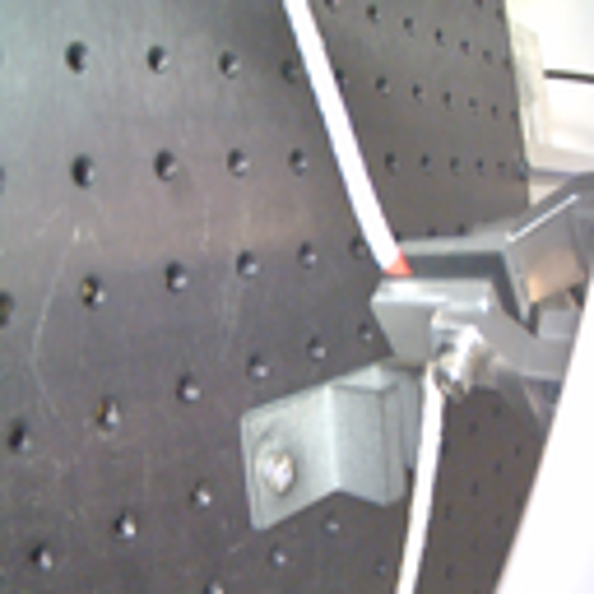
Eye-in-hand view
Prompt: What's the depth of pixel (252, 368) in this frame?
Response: I'd estimate 16.3 centimeters.

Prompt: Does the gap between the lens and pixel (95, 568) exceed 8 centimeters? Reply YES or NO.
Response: YES

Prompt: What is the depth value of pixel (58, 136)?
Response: About 12.0 centimeters from the camera.

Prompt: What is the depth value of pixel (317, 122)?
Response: It's roughly 17.6 centimeters from the lens.

